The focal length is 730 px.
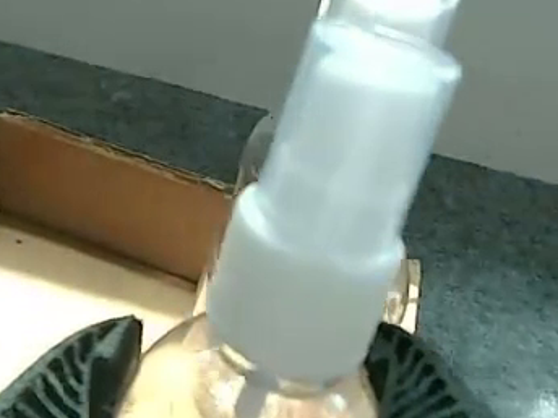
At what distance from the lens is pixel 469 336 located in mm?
271

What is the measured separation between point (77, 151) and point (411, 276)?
4.57 inches

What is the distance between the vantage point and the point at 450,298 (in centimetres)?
28.6

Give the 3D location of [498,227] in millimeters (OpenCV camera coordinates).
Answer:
(99, 8, 337)

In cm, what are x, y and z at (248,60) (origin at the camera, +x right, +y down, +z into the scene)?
(-1.5, -7.5, 36.5)

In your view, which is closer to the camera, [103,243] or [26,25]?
[103,243]

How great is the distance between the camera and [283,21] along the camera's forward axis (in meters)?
0.35

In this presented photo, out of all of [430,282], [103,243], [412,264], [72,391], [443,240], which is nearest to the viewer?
[72,391]

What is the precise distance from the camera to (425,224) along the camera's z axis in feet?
1.06

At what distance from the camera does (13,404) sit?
3.78 inches

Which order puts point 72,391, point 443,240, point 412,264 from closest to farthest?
1. point 72,391
2. point 412,264
3. point 443,240

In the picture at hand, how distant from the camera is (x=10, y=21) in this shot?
366 mm

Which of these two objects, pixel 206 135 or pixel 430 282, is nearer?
pixel 430 282

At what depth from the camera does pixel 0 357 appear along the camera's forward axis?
0.21 m

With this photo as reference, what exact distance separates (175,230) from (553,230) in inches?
7.44

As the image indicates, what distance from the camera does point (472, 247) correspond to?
31.8 centimetres

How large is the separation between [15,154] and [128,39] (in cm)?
13.8

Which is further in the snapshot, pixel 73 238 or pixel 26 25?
pixel 26 25

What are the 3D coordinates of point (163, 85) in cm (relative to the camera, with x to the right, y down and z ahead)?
(-5.9, -6.4, 37.1)

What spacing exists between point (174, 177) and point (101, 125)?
10.2cm

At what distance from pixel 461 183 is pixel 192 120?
0.440ft

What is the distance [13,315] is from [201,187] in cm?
7.1

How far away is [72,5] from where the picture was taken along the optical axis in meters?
0.36
